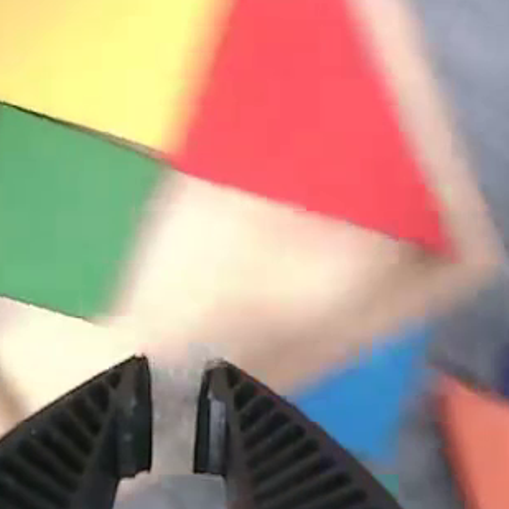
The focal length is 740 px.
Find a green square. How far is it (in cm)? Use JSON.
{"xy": [40, 206], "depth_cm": 14.7}
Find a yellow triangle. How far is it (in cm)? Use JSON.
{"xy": [71, 15], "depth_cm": 14.2}
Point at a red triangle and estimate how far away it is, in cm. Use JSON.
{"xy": [310, 116], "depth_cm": 15.5}
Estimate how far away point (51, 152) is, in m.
0.145
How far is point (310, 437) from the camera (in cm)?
10.9
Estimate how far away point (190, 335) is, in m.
0.164
